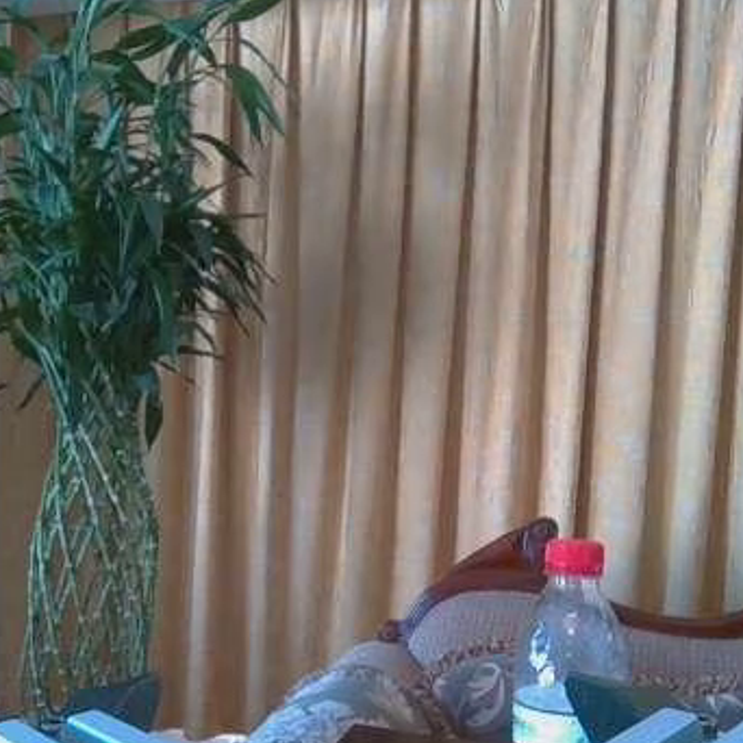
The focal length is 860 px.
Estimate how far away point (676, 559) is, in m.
2.29
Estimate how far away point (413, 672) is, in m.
1.74
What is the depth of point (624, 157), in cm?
227.6
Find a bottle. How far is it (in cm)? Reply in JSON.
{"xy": [572, 633], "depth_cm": 47.3}
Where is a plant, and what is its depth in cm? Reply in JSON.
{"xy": [109, 253], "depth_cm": 187.4}
